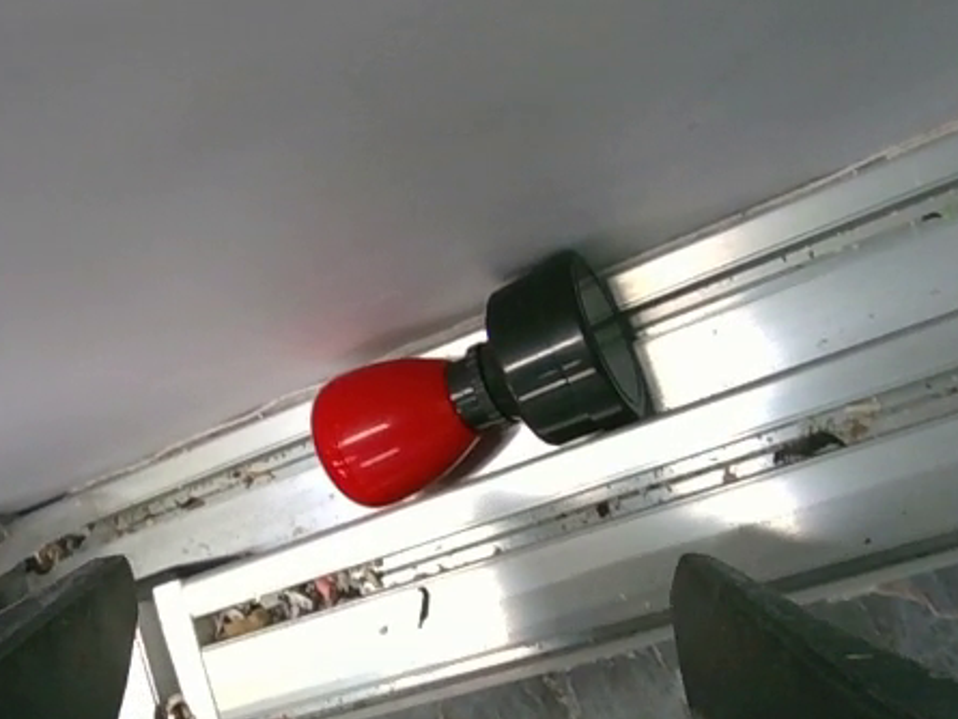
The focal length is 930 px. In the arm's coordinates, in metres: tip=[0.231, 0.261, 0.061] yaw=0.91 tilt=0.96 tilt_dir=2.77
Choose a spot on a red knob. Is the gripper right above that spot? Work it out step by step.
Red knob: at (392, 429)
Where the gripper would land: (519, 551)
Error right in the picture ≈ -0.031 m
Error up in the picture ≈ 0.028 m
Picture right, in the arm's axes = (cos(yaw), sin(yaw)) = (cos(0.91), sin(0.91)) = (0.614, 0.790)
Picture up, in the arm's axes = (-sin(yaw), cos(yaw)) = (-0.790, 0.614)
Move = error right × picture right + error up × picture up = -0.031 × (0.614, 0.790) + 0.028 × (-0.790, 0.614) = (-0.041, -0.007) m
Goal = tip + move = (0.231, 0.261) + (-0.041, -0.007) = (0.190, 0.254) m
Distance to move = √((-0.041)² + (-0.007)²) = 0.042 m
Lined up (within 0.02 m)? 0.042 ≥ 0.02, so no
